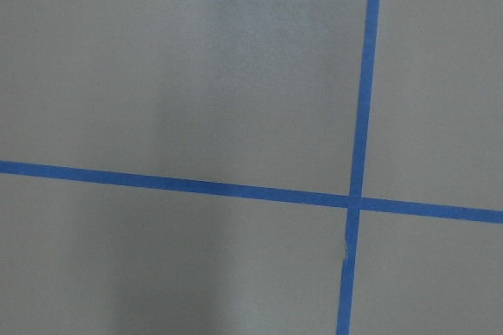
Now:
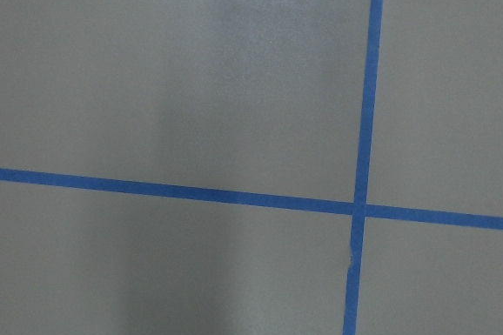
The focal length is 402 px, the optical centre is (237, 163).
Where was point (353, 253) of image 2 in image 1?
[348, 246]
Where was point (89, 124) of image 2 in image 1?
[83, 116]
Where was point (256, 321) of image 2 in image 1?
[250, 314]
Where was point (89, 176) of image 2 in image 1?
[83, 167]
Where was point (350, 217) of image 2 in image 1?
[345, 210]
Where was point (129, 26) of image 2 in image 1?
[124, 17]
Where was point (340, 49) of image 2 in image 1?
[337, 41]
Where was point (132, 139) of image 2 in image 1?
[127, 131]
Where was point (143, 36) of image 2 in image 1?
[138, 26]
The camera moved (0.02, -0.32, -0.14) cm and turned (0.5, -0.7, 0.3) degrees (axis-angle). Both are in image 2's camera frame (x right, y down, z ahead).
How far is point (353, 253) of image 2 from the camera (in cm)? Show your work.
Same point in image 1: (348, 246)
Lens distortion: small
Without the rotation = (348, 246) rotated by (-0.5, 0.7, -0.3) degrees = (354, 249)
Disparity in y = 249 - 253 = -4 px, too small to triangulate
Estimated depth ~ 31.9 cm
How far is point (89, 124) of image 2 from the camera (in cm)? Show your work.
Same point in image 1: (83, 116)
Lens distortion: small
Without the rotation = (83, 116) rotated by (-0.5, 0.7, -0.3) degrees = (89, 121)
Disparity in y = 121 - 124 = -3 px, too small to triangulate
Estimated depth ~ 33.0 cm
